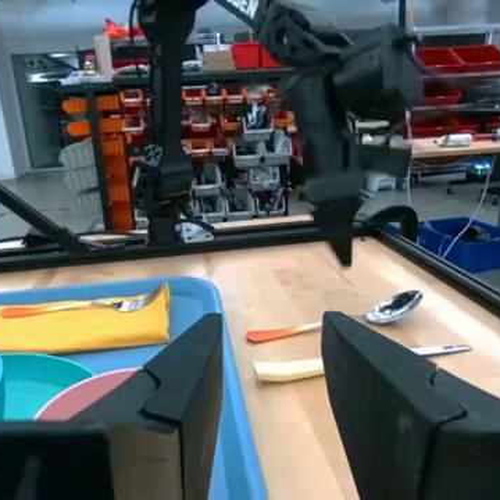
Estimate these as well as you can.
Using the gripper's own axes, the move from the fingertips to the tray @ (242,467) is 0.1 cm left, 18.2 cm down and 13.0 cm forward.
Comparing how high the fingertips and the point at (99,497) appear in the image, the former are higher.
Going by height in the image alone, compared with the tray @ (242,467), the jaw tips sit higher.
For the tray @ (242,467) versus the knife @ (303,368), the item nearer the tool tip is the tray.
